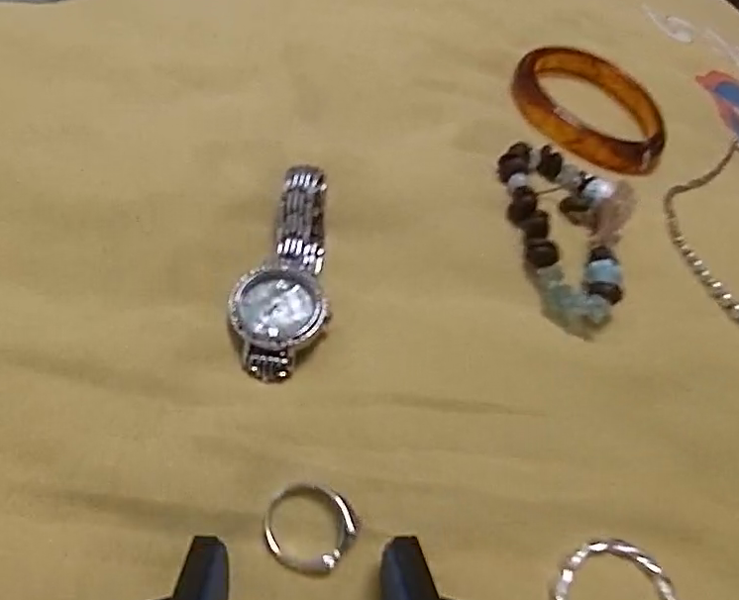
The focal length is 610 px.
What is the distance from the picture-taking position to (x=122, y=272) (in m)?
0.145

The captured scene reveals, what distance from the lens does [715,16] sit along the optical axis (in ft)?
1.817

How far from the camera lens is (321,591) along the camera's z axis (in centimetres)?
11.3

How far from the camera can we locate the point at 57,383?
123 millimetres

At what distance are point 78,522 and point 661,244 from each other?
0.676 ft

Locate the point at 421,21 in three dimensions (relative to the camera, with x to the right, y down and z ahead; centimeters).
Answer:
(2.7, -13.2, 26.5)

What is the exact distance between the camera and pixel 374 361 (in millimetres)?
148

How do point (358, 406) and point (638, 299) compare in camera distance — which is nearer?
point (358, 406)

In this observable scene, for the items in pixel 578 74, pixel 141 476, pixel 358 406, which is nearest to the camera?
pixel 141 476

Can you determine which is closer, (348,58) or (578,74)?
(348,58)

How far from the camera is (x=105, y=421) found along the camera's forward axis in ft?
0.399

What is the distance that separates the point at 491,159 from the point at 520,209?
0.029 meters

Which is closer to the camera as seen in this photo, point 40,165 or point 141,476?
point 141,476

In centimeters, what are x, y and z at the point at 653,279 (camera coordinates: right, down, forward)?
(9.8, -1.0, 19.4)

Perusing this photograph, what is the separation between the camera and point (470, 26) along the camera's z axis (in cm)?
27.4

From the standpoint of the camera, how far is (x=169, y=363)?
0.440 ft

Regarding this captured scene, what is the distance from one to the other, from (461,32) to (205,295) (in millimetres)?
194

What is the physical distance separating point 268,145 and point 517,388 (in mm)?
103

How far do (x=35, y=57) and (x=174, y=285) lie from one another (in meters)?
0.127

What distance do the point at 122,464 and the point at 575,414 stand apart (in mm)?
113

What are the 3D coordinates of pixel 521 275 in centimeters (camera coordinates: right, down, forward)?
(4.5, -0.8, 17.8)

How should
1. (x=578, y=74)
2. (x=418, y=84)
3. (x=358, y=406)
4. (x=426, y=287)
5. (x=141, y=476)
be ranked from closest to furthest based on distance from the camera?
(x=141, y=476) < (x=358, y=406) < (x=426, y=287) < (x=418, y=84) < (x=578, y=74)

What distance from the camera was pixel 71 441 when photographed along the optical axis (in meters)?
0.117
